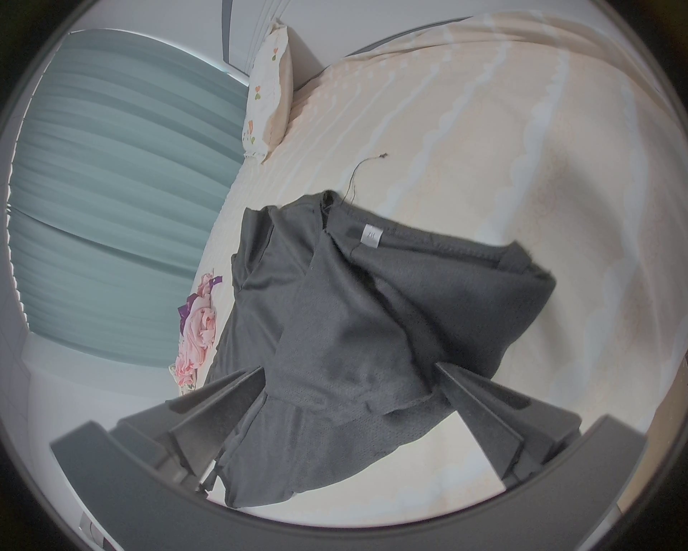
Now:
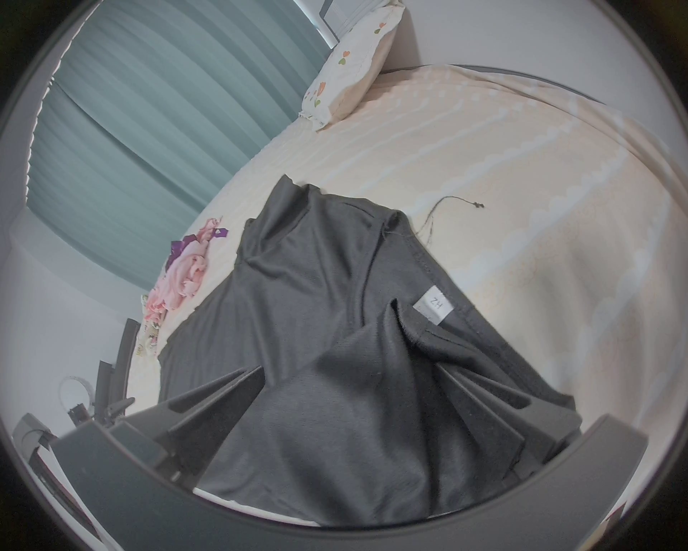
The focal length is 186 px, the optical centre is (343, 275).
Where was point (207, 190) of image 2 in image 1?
[193, 256]
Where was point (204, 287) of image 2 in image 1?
[219, 330]
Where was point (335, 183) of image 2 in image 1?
[286, 196]
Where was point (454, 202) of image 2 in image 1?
[366, 163]
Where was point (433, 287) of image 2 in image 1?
[366, 226]
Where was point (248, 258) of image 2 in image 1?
[242, 284]
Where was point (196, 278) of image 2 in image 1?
[209, 326]
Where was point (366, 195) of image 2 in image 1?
[306, 192]
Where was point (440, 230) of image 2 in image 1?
[361, 187]
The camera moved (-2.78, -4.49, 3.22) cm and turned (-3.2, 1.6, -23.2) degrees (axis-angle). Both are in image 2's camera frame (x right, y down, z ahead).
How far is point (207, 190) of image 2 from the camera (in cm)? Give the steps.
Match in image 1: (193, 256)
Lens distortion: too large to triangulate
Estimated depth ≈ 124.7 cm
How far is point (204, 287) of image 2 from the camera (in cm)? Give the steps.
Match in image 1: (219, 330)
Lens distortion: too large to triangulate
Estimated depth ≈ 34.3 cm
